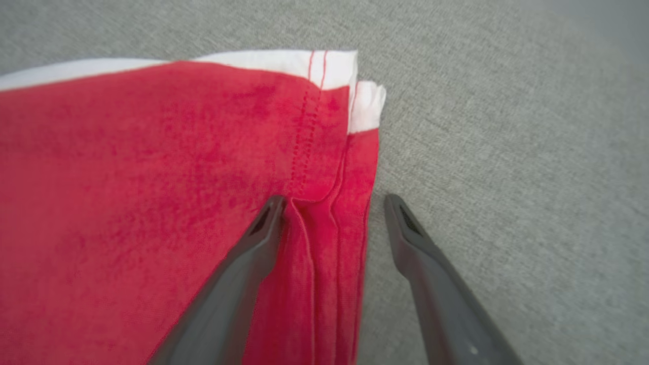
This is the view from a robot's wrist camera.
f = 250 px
The spot at pixel (542, 334) sits 8.5 cm from the camera.
The spot at pixel (567, 22) appears at a camera distance of 12.5 cm.
The spot at pixel (594, 287) and the spot at pixel (567, 22) sit about 13.4 cm from each other.
Looking at the spot at pixel (593, 77) and the spot at pixel (438, 316), the camera sits closer to the spot at pixel (438, 316).
The spot at pixel (572, 24) sits 12.5 cm from the camera.
The distance from the camera to the spot at pixel (459, 236) is 9.1 cm.
The spot at pixel (594, 287) is at a depth of 9.1 cm.
